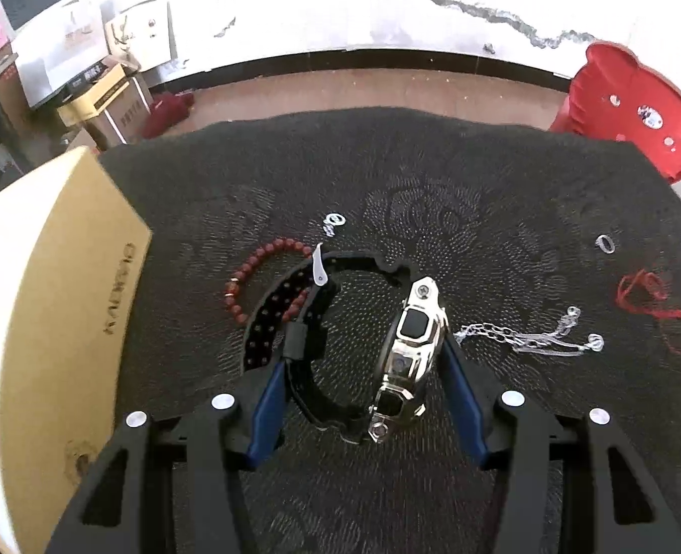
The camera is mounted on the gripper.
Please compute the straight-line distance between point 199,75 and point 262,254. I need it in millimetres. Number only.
1537
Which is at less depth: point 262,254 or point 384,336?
point 384,336
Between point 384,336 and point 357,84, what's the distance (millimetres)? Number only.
1270
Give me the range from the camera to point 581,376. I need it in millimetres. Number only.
155
